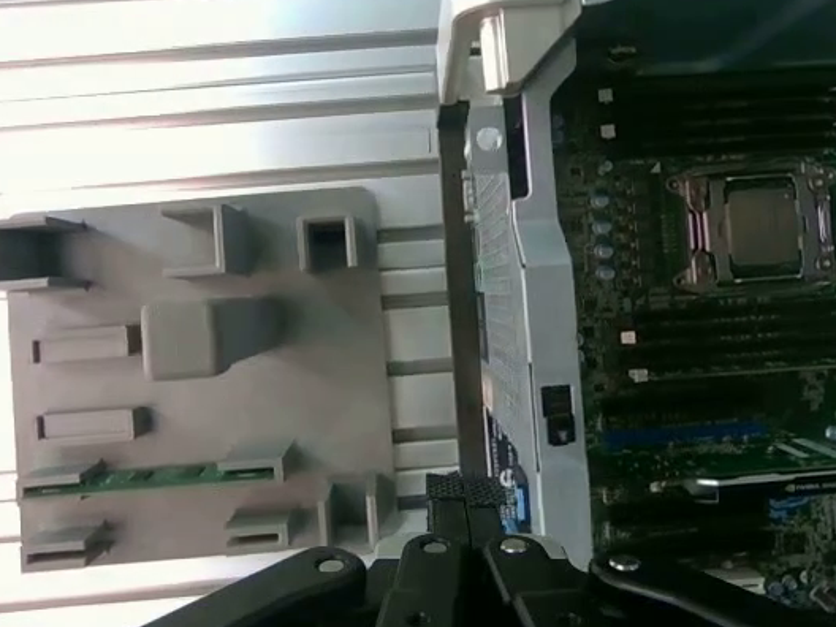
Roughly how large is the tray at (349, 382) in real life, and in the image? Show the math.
True size ≈ 21.7 cm
Edge pixels: (13, 393), (387, 362)
Apparent size = √((387 − 13)² + (393 − 362)²) = 375 px
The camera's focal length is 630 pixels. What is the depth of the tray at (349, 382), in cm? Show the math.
Distance from the camera = focal length × true size ÷ apparent size = 630 × 21.7 ÷ 375 = 36.5 cm
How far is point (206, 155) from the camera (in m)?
0.374
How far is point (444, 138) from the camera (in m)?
0.360
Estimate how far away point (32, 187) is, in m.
0.372
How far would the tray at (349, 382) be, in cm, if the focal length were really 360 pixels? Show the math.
Distance from the camera = focal length × true size ÷ apparent size = 360 × 21.7 ÷ 375 = 20.8 cm
